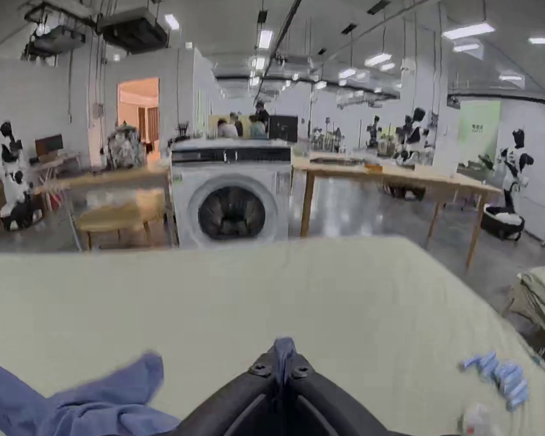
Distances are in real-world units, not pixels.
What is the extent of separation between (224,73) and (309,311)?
8481mm

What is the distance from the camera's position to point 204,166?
1.11 m

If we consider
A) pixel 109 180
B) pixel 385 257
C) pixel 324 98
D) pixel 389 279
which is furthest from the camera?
pixel 324 98

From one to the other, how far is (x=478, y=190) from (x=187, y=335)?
6.376ft

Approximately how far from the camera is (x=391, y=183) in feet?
4.16

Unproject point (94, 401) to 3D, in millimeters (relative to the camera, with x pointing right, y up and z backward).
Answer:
(-266, -254, -224)

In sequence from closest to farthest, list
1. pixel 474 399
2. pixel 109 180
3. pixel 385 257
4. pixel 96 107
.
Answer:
pixel 474 399 < pixel 385 257 < pixel 109 180 < pixel 96 107

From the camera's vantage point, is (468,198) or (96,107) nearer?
(468,198)

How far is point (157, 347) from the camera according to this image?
1.184 feet

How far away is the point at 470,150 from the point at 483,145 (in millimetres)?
315

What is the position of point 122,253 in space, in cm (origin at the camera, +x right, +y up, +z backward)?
(-48.8, -10.0, -69.4)

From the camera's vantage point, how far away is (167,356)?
34.4cm

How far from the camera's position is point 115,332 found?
1.248ft

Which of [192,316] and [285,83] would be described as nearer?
[192,316]

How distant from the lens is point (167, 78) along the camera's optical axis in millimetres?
4988

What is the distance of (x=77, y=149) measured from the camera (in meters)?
4.39

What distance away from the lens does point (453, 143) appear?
1.42 meters

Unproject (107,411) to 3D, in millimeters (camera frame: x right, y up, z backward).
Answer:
(-235, -256, -214)

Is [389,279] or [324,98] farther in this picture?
[324,98]

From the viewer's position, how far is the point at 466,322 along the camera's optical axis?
1.328 ft

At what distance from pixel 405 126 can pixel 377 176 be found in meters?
3.34

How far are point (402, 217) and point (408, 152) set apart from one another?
1.37m

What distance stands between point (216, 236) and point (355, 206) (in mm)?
2517
